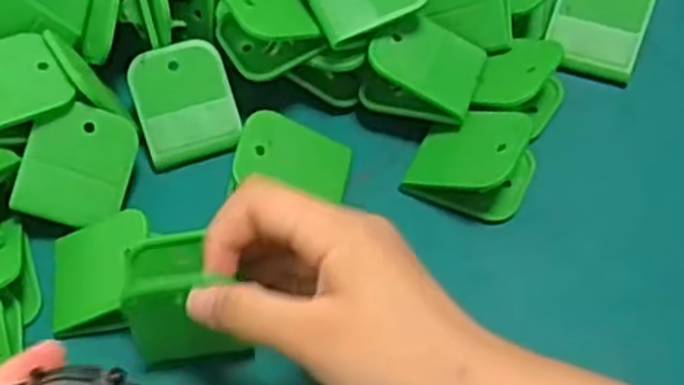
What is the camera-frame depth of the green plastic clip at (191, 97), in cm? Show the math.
Opposite edges: (166, 46), (201, 160)
Real size across the line of sight ≈ 5.9 cm
Size in pixels = √((201 - 166)² + (160 - 46)²) = 119 px
Focal length ≈ 830 px
Depth = focal length × real size / size in pixels = 830 × 5.9 / 119 = 41.2 cm
